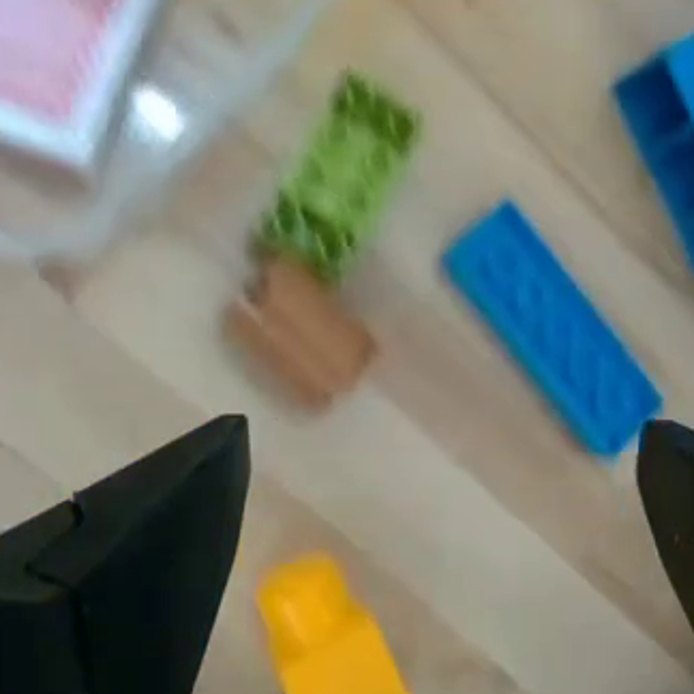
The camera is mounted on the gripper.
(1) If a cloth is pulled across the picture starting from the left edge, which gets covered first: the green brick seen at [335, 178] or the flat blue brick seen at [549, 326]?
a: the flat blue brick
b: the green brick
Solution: b
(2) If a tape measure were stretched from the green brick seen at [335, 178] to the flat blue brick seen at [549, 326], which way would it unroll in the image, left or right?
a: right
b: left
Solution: a
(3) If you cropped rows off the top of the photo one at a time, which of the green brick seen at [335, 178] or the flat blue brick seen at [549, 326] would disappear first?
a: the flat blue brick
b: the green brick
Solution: b
